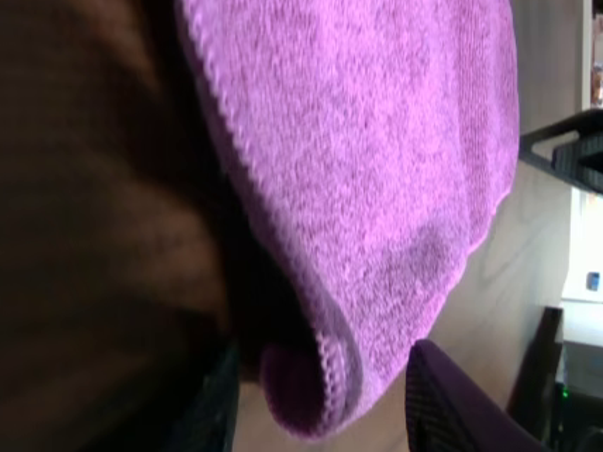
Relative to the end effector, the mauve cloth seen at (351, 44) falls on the right.
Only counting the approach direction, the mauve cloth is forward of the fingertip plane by 7.2cm.
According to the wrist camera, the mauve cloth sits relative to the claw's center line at 5.4cm up.
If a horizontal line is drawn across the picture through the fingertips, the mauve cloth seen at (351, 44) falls above it.
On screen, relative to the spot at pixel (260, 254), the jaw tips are lower.
